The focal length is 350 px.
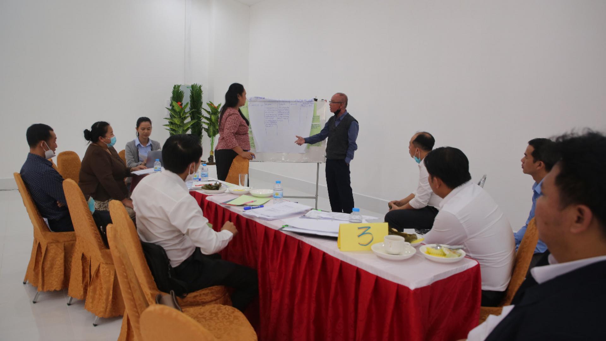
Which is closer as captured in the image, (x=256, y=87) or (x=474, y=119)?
(x=474, y=119)

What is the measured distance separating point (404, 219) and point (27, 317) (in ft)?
9.09

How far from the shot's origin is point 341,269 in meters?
1.58

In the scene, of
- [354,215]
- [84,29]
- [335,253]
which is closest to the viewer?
[335,253]

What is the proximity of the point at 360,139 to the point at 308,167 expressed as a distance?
1395 mm

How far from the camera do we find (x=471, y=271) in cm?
148

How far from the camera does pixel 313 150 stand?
16.4 feet

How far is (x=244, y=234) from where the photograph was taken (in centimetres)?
223

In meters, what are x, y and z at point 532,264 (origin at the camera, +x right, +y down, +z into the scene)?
(1.29, 0.53, 1.97)

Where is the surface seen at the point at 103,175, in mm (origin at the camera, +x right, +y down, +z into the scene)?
(-1630, 37, 2873)

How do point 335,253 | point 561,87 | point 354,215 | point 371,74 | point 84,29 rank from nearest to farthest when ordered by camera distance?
1. point 335,253
2. point 354,215
3. point 561,87
4. point 371,74
5. point 84,29

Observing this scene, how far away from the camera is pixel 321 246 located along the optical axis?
1656mm

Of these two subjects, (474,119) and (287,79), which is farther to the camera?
(287,79)

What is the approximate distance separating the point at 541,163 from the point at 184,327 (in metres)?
2.41

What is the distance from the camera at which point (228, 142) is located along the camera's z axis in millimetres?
3855

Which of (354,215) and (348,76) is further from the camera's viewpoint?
(348,76)

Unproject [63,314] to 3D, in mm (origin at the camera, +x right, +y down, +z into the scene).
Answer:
(-1612, 969, 2359)

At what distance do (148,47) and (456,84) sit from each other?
19.2ft

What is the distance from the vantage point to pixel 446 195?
182 centimetres

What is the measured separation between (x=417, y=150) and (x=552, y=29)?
6.38 ft

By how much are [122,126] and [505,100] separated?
6414 mm

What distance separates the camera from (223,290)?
186 centimetres

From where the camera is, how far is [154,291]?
149cm
